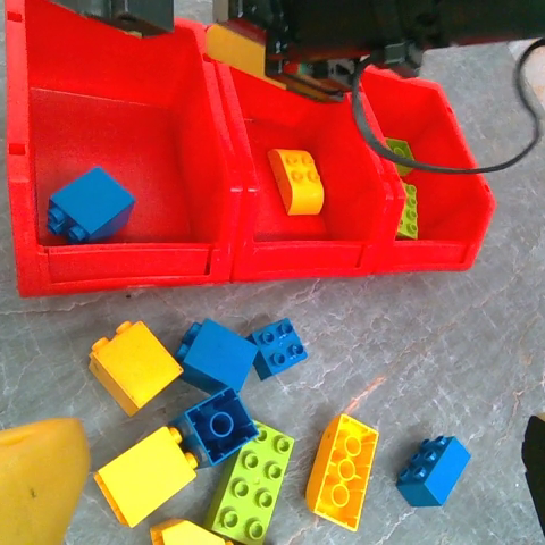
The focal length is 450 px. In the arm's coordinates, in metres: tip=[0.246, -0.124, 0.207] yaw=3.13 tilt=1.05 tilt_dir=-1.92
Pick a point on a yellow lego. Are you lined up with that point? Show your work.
Yellow lego: at (298, 181)
Spot straight below the gripper: (142, 485)
Offset right in the image ≈ 0.090 m
Offset up in the image ≈ 0.232 m
Image right, in the arm's axes = (cos(yaw), sin(yaw)) = (cos(3.13), sin(3.13)) = (-1.000, 0.012)
Image up, in the arm's axes = (-sin(yaw), cos(yaw)) = (-0.012, -1.000)
Move = offset right × image right + offset up × image up = 0.090 × (-1.000, 0.012) + 0.232 × (-0.012, -1.000) = (-0.093, -0.231) m
New position = tip + move = (0.246, -0.124) + (-0.093, -0.231) = (0.153, -0.355) m
Distance to move = √((-0.093)² + (-0.231)²) = 0.249 m
Lined up (within 0.02 m)? 0.249 ≥ 0.02, so no
